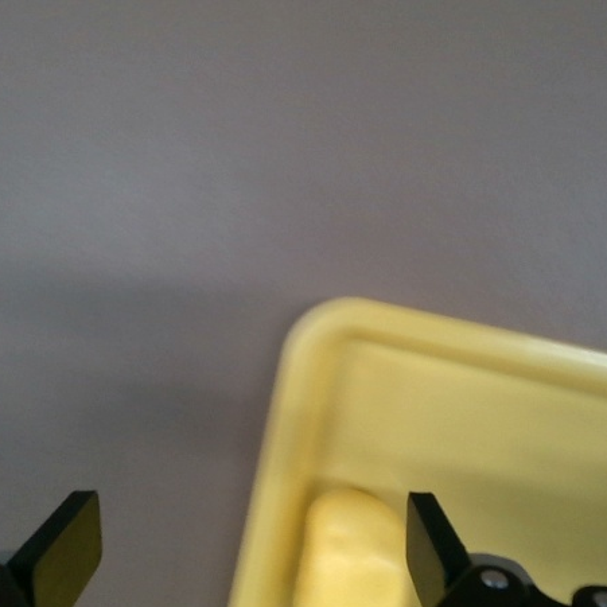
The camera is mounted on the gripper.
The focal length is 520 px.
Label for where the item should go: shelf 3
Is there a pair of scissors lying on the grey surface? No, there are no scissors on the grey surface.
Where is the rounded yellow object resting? in the yellow tray
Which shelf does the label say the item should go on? shelf 3
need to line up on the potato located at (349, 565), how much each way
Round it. 4 centimetres to the right / 6 centimetres down
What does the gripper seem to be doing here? picking up or placing an object
